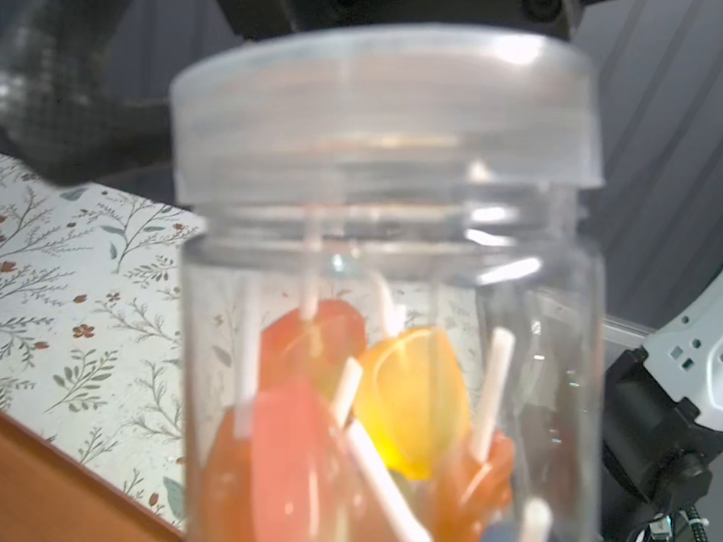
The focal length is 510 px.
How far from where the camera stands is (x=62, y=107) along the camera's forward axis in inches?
2.69

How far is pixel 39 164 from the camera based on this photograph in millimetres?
67

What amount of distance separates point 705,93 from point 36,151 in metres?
0.682

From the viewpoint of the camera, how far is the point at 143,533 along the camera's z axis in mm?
347

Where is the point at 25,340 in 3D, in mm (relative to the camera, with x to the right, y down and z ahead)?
(-269, 50, 432)

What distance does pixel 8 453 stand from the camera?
36.1 centimetres

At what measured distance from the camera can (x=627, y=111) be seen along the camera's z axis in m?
0.580

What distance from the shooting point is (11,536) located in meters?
0.327

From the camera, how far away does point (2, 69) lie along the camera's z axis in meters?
0.063

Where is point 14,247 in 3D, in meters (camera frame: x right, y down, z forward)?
(-0.329, -0.023, 0.504)

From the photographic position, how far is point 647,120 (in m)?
0.583

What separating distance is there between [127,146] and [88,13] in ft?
0.058

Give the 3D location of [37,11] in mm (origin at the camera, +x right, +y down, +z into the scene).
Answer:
(-42, -32, 66)

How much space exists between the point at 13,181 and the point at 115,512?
398 millimetres

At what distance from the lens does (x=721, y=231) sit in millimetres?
648
